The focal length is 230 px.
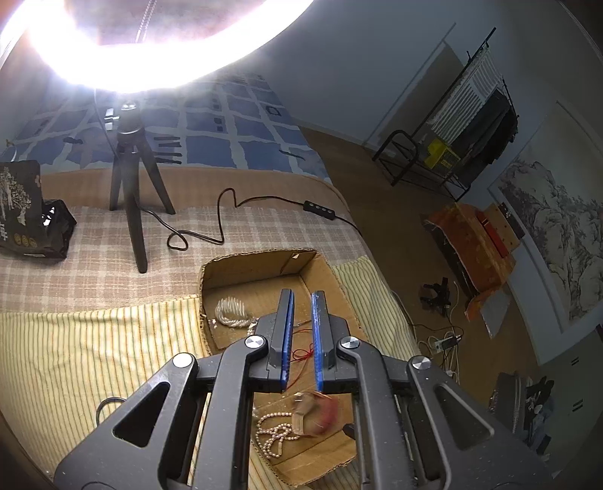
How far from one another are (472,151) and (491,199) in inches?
46.50

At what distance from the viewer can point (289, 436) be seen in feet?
0.636

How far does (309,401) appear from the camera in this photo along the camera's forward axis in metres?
0.235

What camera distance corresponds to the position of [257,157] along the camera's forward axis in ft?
1.758

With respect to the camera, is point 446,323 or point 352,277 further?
point 446,323

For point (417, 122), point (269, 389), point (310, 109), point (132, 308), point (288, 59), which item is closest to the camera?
point (269, 389)

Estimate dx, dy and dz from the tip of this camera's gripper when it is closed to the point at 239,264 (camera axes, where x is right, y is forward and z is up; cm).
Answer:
(-7.4, 13.7, 0.4)

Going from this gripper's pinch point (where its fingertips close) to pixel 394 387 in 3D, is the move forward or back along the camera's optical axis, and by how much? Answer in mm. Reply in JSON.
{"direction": "back", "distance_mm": 70}

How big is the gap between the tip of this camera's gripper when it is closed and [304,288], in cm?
21.3

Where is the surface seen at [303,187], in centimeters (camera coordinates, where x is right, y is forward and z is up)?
(0.3, 51.7, 11.3)

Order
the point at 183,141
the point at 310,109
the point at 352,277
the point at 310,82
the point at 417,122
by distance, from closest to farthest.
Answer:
the point at 352,277 < the point at 183,141 < the point at 310,82 < the point at 310,109 < the point at 417,122

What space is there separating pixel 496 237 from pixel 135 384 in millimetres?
2021

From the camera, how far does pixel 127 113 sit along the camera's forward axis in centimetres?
15.1

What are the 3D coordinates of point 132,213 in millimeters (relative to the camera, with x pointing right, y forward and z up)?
(-194, 213, 29)

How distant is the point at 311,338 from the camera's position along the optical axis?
0.294 m

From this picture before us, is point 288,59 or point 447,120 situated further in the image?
point 447,120

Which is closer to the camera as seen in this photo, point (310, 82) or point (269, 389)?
point (269, 389)

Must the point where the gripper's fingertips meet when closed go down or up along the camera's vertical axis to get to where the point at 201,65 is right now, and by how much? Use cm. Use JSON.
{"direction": "up", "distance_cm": 18.1}

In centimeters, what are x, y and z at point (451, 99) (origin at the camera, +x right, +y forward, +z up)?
(111.1, 123.3, 103.0)

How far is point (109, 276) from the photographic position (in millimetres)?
218

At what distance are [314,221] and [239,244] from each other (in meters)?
0.168

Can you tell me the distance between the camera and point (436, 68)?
1.356 m

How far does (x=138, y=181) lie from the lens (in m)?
0.202

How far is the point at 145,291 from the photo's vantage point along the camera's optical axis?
0.237m

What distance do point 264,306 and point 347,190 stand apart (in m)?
1.126

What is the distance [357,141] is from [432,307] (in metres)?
1.523

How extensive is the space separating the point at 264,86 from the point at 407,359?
122.7 cm
